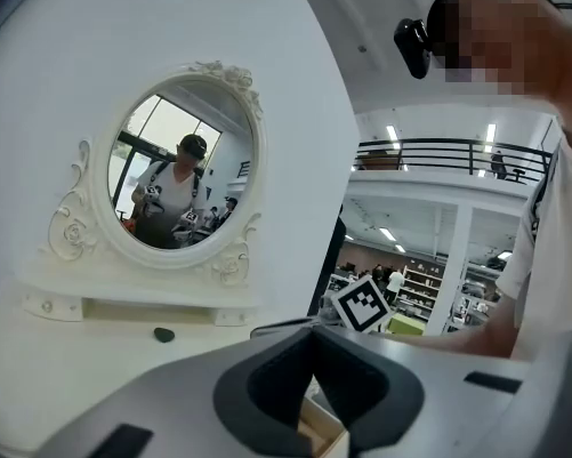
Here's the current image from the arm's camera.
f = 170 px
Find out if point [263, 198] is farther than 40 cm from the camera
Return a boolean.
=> true
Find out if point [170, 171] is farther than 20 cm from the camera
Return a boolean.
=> true
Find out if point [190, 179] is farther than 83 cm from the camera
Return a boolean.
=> false
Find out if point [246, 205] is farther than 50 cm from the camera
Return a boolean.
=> true
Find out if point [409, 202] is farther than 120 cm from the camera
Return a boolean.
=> true
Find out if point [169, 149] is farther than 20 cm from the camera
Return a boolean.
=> true
